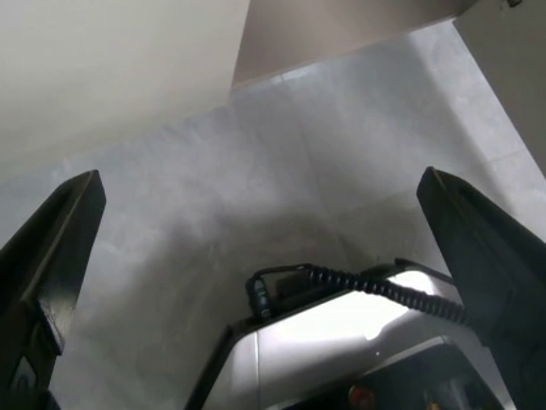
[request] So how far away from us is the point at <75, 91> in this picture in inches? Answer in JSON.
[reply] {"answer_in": 13.8}
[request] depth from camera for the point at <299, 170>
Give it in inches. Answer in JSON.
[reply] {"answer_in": 29.1}
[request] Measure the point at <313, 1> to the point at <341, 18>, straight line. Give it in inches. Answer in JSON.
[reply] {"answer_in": 1.9}
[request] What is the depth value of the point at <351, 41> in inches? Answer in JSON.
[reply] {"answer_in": 24.4}
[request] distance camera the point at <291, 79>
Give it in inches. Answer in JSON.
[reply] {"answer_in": 29.0}
